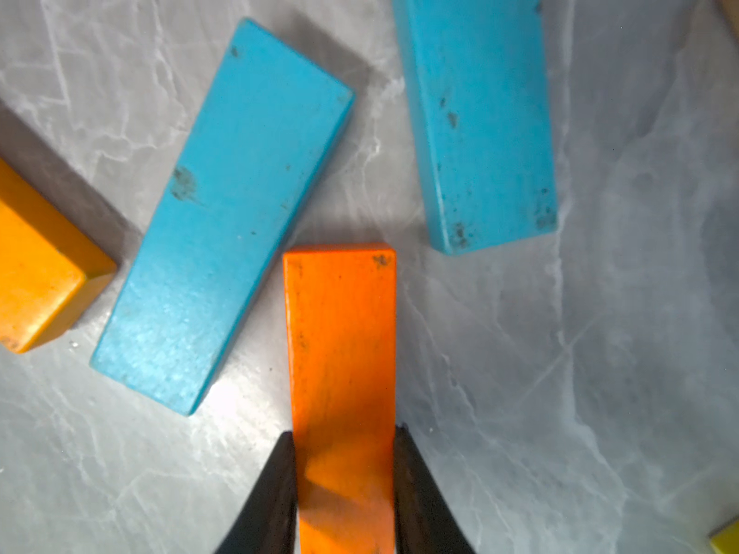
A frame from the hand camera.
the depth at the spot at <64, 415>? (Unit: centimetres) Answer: about 9.5cm
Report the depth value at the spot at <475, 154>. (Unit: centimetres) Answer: about 7.8cm
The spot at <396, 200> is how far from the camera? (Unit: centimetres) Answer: about 9.2cm
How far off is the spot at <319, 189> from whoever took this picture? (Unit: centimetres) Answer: about 9.0cm
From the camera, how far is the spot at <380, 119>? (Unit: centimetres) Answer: about 8.8cm
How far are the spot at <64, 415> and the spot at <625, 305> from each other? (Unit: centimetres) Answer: about 18.4cm
